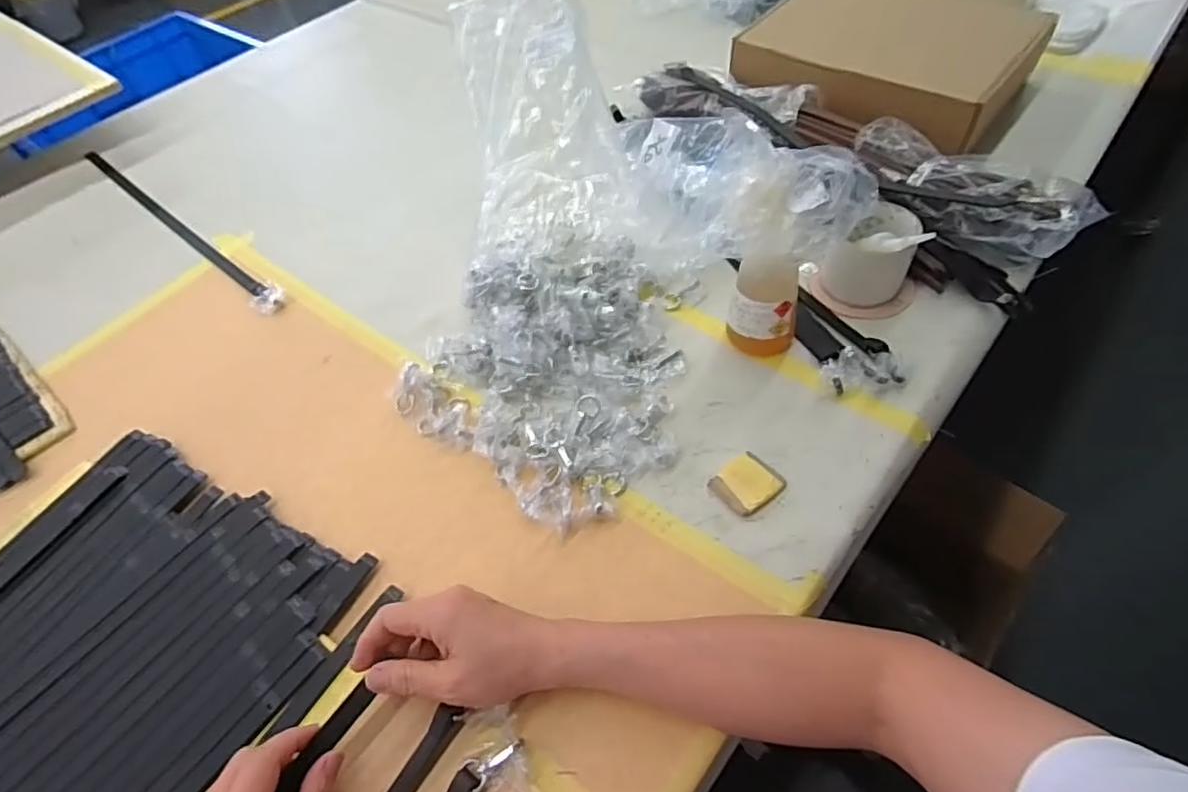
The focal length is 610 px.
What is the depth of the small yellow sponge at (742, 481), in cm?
52.1
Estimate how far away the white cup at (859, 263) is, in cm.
62.2
